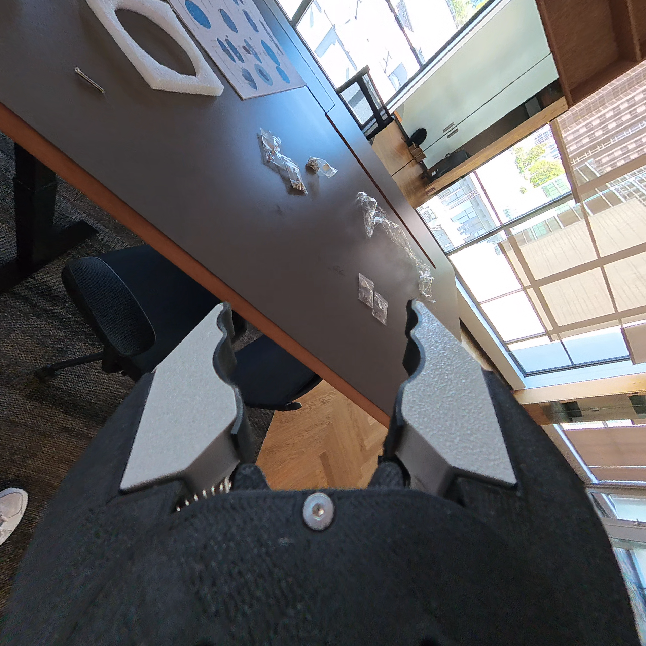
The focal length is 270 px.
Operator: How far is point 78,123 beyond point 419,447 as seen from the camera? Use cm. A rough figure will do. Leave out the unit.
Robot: 18
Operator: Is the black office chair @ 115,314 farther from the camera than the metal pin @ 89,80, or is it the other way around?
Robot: black office chair
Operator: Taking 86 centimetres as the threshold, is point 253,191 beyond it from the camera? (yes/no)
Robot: No.
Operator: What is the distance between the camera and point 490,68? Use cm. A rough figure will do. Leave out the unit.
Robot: 260
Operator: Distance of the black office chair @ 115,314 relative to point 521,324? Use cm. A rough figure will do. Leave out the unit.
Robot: 586
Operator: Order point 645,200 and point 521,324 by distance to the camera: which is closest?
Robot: point 645,200
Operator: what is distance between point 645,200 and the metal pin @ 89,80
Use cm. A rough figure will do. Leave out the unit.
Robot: 493
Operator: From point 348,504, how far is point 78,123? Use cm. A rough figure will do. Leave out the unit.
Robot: 37
